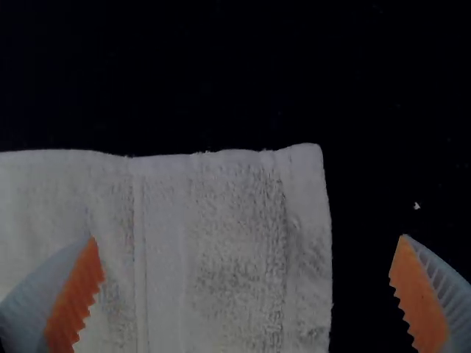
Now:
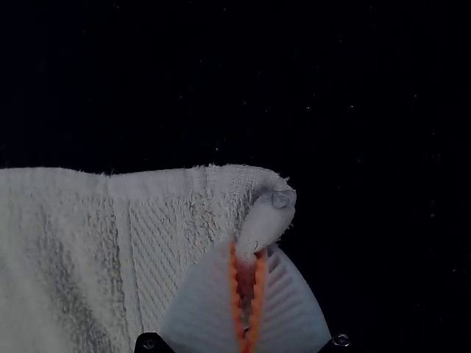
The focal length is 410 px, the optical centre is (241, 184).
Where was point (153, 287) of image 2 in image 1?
[157, 241]
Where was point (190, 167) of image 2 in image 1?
[191, 153]
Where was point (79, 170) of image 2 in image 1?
[106, 153]
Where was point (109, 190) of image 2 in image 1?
[129, 167]
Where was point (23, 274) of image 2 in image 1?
[49, 234]
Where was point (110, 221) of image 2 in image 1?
[129, 191]
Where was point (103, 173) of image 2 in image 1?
[126, 156]
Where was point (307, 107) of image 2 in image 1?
[276, 115]
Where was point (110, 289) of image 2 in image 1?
[124, 243]
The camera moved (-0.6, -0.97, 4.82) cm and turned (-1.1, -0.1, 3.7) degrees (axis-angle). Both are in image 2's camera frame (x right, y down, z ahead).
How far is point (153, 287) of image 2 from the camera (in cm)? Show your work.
Same point in image 1: (157, 241)
Lens distortion: too large to triangulate
Depth by eye: about 12.7 cm
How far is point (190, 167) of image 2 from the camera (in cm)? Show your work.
Same point in image 1: (191, 153)
Lens distortion: small
Without the rotation = (191, 153) rotated by (1.1, 0.1, -3.7) degrees = (189, 148)
Shift in y = 148 - 167 = -19 px
Pixels from centre = 148 - 184 = -36 px
Depth = (focal length * move down - pixels from centre * move ahead) / shift = (410 * (-0.97) - (-36) * 4.82) / (-19) = (-397.7 - (-173.52)) / (-19) = -224.18 / (-19) = 11.8 cm
